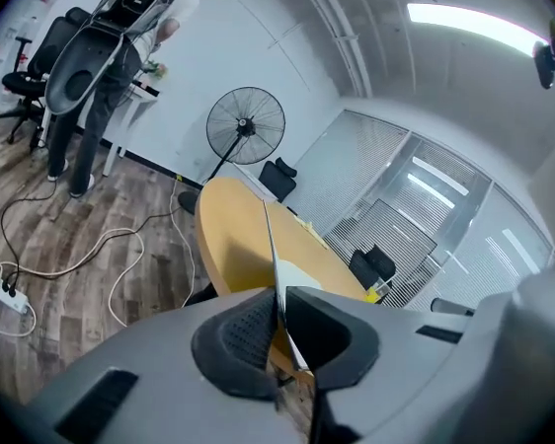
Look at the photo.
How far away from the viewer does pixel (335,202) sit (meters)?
About 1.624 meters

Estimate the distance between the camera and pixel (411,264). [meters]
About 1.063 meters

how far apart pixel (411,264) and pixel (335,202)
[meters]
About 1.010 meters

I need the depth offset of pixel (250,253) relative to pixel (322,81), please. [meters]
About -1.306 meters

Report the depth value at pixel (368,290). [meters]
About 0.660 meters

